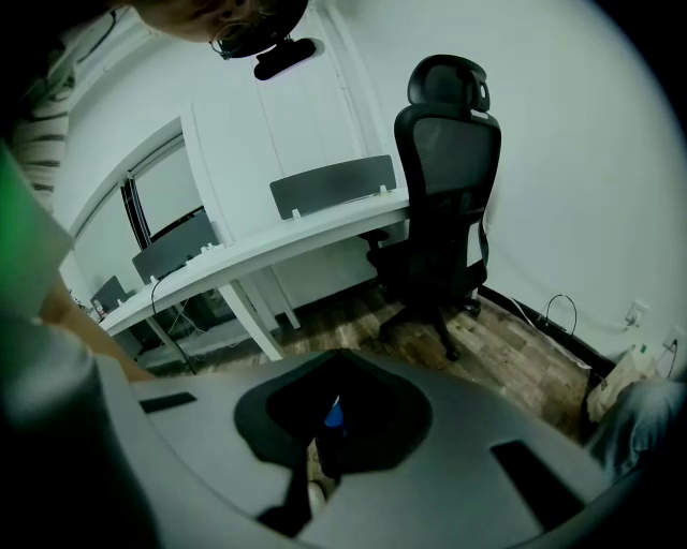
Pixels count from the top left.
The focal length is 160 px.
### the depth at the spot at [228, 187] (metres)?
Roughly 0.862 m

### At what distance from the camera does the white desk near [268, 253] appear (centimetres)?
Roughly 46.1 cm

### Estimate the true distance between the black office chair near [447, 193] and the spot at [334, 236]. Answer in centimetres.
Roughly 41.3 cm

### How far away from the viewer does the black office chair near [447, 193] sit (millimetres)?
Roughly 463 mm

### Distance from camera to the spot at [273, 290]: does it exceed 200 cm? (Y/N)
N

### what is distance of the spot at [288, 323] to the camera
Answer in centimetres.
Roughly 133.3 cm

